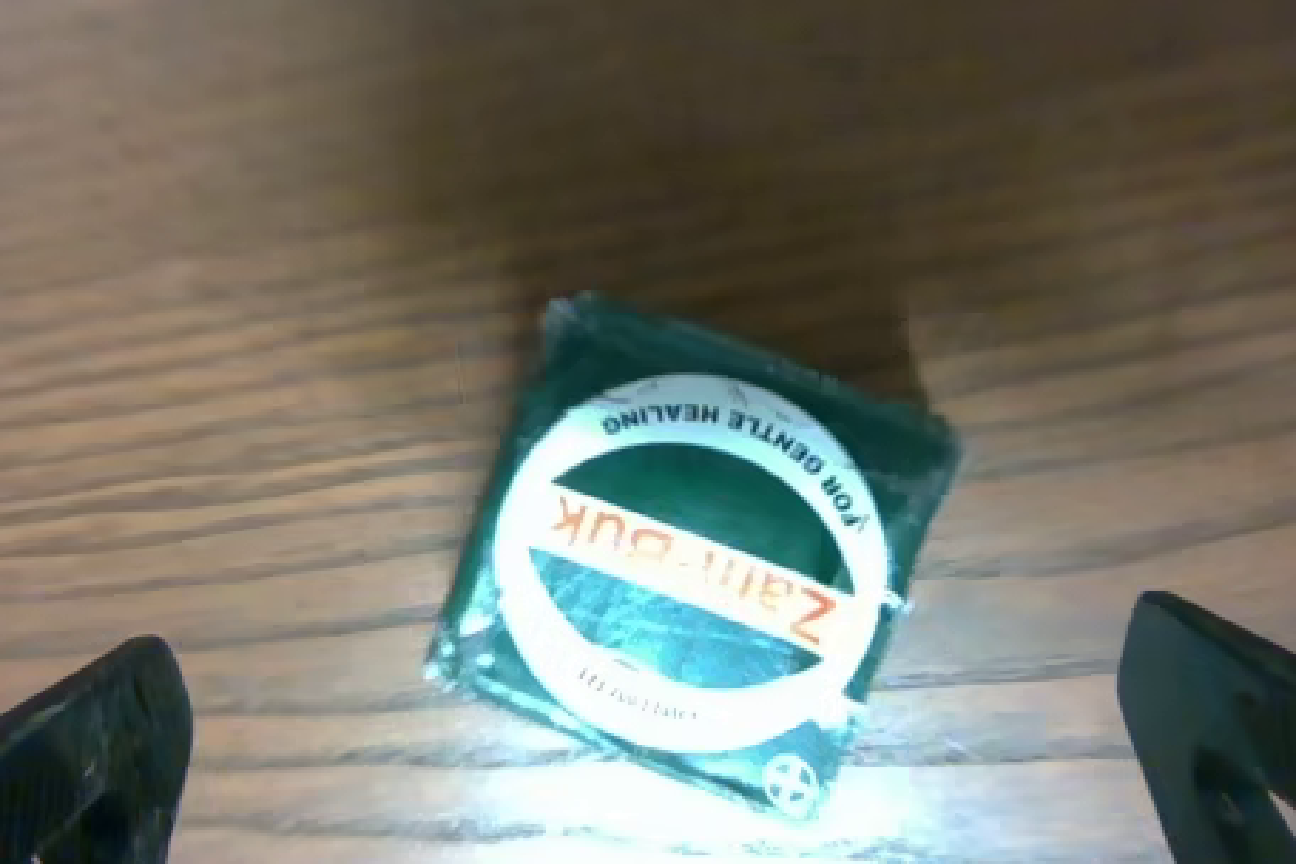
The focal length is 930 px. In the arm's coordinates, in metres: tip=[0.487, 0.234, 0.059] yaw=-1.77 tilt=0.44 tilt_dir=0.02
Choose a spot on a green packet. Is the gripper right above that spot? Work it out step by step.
Green packet: pixel (677, 601)
Spot straight below the gripper: (655, 609)
Gap right in the picture ≈ 0.003 m
Gap up in the picture ≈ 0.002 m
Picture right, in the arm's axes = (cos(yaw), sin(yaw)) = (cos(-1.77), sin(-1.77)) = (-0.198, -0.980)
Picture up, in the arm's axes = (-sin(yaw), cos(yaw)) = (0.980, -0.198)
Move = gap right × picture right + gap up × picture up = 0.003 × (-0.198, -0.980) + 0.002 × (0.980, -0.198) = (0.001, -0.003) m
Goal = tip + move = (0.487, 0.234) + (0.001, -0.003) = (0.488, 0.231) m
Distance to move = √(0.001² + (-0.003)²) = 0.003 m
Lined up (within 0.02 m)? 0.003 < 0.02, so yes
